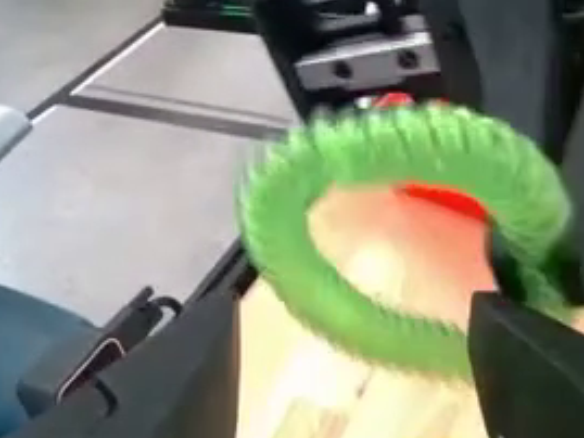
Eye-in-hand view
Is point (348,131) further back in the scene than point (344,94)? nope
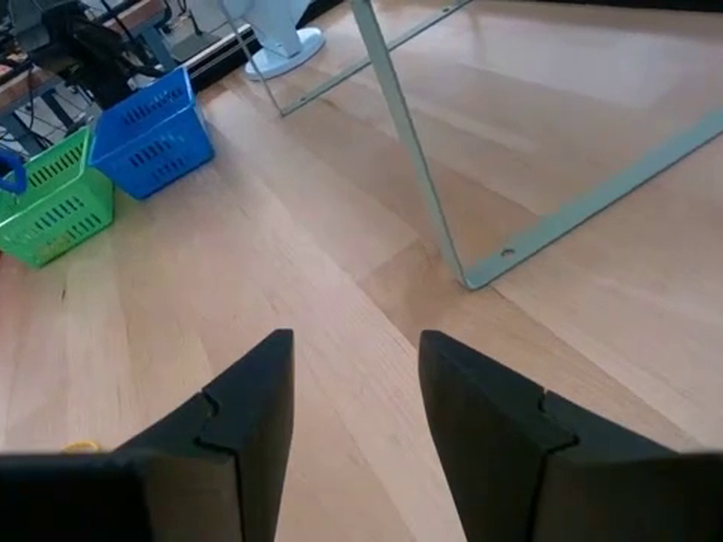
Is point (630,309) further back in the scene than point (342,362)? nope
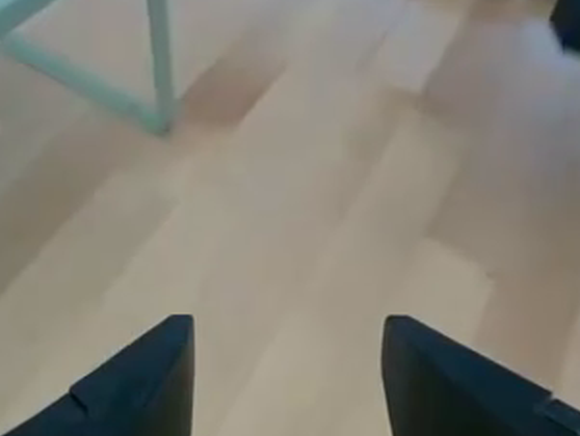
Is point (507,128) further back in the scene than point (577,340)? yep
